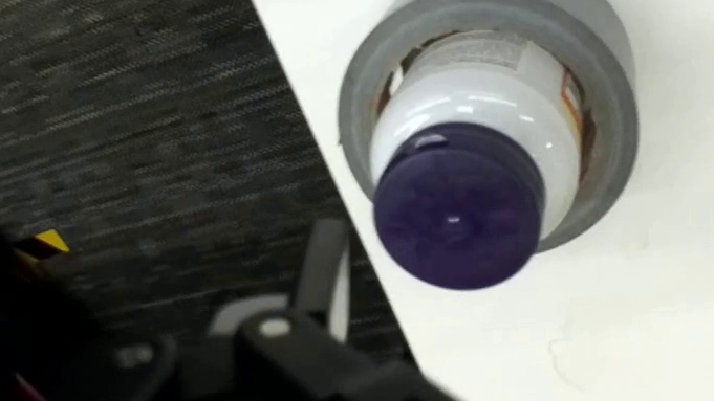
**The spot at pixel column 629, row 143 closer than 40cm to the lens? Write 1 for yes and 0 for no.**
1

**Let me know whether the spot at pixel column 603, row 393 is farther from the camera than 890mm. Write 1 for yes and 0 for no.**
0

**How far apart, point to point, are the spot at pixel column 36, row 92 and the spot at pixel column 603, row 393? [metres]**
1.235m.

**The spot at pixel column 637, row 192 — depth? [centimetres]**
30.5cm.

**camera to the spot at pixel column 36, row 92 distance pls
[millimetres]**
1365mm.

